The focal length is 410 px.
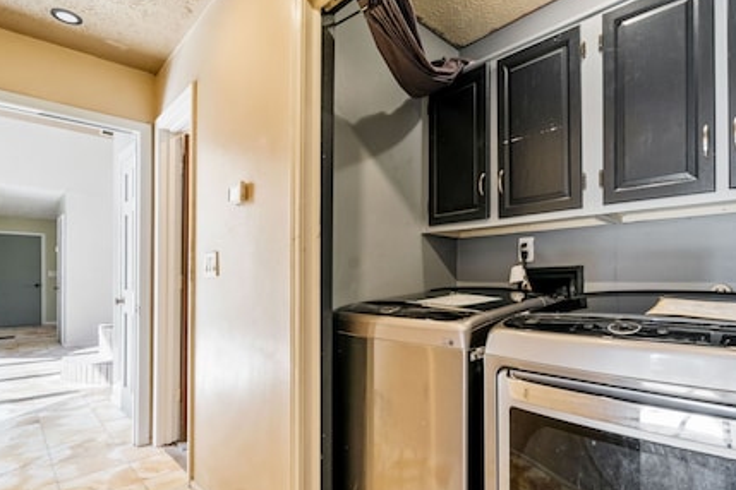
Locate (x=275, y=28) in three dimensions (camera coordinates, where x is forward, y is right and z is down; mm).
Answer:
(1670, -327, -822)

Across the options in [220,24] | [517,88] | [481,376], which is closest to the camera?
[481,376]

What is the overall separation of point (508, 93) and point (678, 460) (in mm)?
1558

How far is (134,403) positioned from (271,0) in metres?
2.55

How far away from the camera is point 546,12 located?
6.05 ft

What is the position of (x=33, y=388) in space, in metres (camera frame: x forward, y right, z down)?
(4.53, -3.19, 1.42)

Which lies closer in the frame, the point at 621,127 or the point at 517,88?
the point at 621,127

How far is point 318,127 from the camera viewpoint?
1.49m

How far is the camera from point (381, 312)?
4.85ft

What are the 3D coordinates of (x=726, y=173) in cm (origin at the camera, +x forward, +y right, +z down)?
(114, 115, -23)

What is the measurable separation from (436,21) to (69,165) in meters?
7.06

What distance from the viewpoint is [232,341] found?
1.92m

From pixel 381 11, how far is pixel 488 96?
668 mm

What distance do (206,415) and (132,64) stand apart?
7.38 feet

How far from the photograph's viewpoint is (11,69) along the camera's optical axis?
2625mm

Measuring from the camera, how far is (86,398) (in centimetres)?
406

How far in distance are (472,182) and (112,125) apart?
2.32 m

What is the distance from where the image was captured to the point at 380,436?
4.52ft

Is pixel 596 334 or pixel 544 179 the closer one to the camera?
pixel 596 334

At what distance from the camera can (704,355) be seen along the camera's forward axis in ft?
2.36

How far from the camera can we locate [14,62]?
8.65 ft

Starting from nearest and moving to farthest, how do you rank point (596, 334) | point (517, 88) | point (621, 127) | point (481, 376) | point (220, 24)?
point (596, 334)
point (481, 376)
point (621, 127)
point (517, 88)
point (220, 24)

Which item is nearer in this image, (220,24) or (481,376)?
(481,376)
